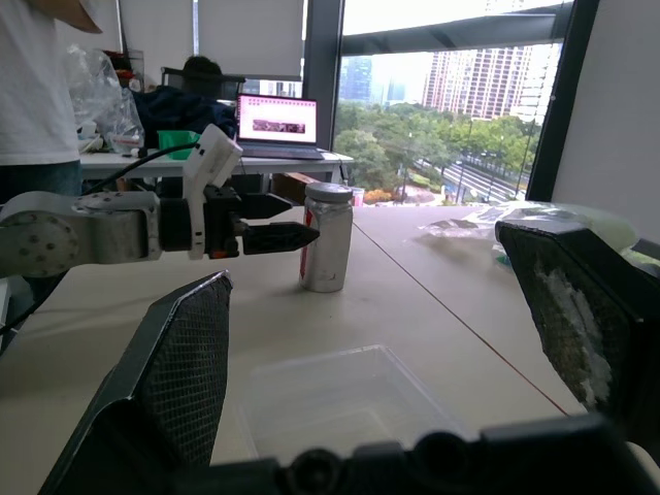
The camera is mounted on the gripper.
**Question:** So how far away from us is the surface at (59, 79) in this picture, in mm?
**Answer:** 1057

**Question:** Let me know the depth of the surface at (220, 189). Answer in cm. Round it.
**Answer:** 36

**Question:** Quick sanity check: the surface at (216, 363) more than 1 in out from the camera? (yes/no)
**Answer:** yes

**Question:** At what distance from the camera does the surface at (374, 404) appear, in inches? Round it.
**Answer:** 11

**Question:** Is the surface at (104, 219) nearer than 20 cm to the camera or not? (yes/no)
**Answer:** no

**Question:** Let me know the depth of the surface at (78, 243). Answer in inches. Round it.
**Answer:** 12

